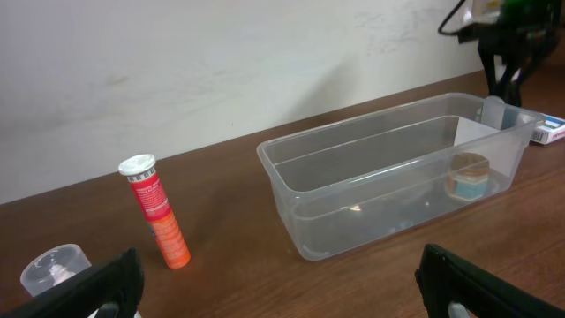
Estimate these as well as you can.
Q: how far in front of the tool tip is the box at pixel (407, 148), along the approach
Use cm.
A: 32.7 centimeters
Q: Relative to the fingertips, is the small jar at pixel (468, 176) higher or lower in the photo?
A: Higher
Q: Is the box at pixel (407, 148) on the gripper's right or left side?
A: Right
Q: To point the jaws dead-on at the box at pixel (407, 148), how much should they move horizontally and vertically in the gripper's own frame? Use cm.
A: Right 18.8 centimeters / down 10.4 centimeters
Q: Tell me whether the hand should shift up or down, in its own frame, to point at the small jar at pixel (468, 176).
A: Down
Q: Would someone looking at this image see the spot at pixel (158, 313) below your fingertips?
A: Yes
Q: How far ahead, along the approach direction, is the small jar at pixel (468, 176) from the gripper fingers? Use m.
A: 0.220 meters
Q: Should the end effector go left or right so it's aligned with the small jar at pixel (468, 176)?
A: Right
